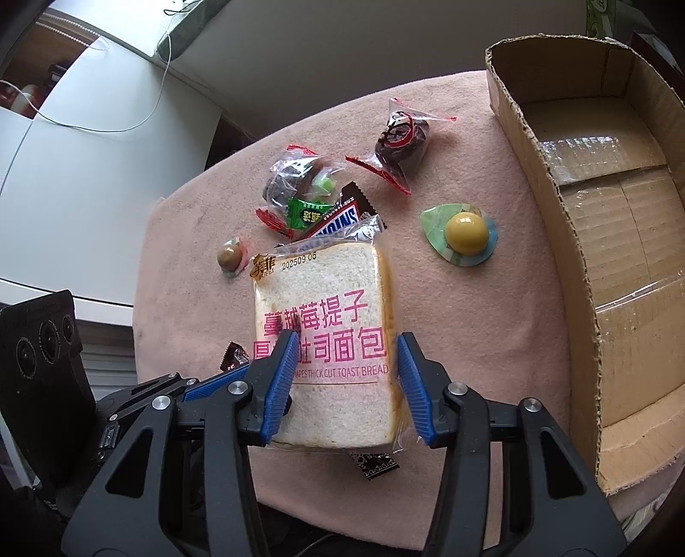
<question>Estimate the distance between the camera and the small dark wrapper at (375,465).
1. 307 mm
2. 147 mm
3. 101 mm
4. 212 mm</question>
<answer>2. 147 mm</answer>
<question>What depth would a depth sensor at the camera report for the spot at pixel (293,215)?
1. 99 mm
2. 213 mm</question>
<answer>2. 213 mm</answer>
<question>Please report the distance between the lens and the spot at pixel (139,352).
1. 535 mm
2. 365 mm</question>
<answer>2. 365 mm</answer>
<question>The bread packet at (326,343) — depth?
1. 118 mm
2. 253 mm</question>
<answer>1. 118 mm</answer>
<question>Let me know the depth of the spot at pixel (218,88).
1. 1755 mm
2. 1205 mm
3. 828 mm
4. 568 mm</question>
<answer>4. 568 mm</answer>
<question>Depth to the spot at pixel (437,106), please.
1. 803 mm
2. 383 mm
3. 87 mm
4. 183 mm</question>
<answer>4. 183 mm</answer>
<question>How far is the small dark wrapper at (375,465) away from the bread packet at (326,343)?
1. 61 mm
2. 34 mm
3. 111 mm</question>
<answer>3. 111 mm</answer>
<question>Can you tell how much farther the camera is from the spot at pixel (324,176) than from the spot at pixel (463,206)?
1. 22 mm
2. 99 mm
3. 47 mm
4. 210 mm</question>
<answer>3. 47 mm</answer>
